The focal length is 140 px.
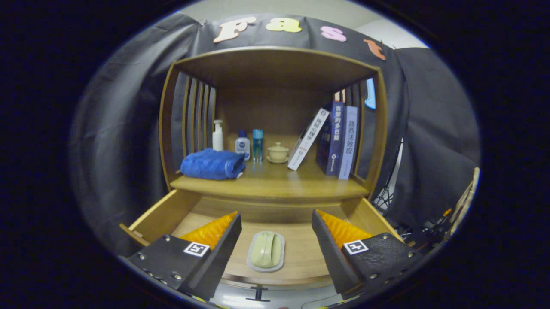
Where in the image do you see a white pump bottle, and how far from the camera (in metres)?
(218,135), 0.509 metres

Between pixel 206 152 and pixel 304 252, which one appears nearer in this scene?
pixel 304 252

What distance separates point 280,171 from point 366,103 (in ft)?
2.165

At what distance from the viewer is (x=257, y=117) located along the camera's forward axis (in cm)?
57.9

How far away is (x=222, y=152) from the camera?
422 millimetres

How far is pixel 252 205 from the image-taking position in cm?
41.0

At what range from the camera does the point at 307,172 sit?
0.450m

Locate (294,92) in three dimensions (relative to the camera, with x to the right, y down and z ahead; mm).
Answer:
(73, -340, 547)

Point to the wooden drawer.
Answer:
(160, 216)

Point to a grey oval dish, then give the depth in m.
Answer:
(266, 251), 0.205 m

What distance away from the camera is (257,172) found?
42.9cm

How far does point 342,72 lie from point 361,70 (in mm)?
65

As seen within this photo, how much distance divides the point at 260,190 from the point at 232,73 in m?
0.419

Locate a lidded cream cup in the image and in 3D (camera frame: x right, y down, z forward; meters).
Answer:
[277,152], at (0.000, -0.031, 0.521)

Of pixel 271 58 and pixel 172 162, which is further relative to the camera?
pixel 172 162

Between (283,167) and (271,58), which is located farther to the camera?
(283,167)

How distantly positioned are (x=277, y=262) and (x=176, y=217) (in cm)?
28.0

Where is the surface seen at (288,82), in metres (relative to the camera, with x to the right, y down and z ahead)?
(0.041, -0.341, 0.458)

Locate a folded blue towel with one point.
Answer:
[212,164]

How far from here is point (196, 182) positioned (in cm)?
32.1

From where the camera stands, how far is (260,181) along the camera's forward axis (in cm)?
37.0

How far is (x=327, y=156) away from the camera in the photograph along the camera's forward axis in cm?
43.5
